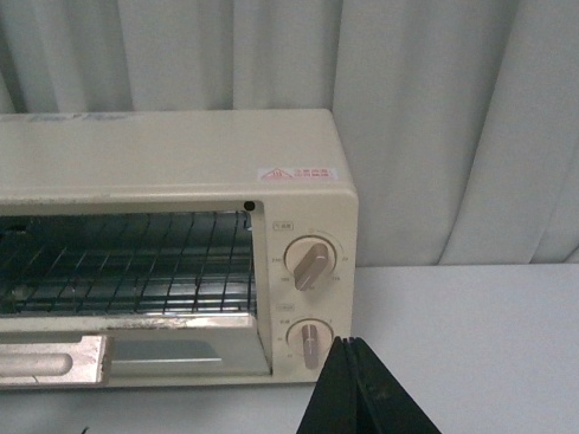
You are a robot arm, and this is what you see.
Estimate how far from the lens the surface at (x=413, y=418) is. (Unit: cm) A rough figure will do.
approx. 7 centimeters
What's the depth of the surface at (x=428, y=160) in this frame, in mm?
approx. 513 millimeters
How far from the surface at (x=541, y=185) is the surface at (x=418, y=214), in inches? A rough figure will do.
approx. 5 inches
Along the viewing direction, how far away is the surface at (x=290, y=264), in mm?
approx. 332 millimeters
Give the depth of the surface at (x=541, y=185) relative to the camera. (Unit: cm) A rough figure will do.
approx. 50 centimeters
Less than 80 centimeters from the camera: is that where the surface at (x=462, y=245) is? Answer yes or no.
yes
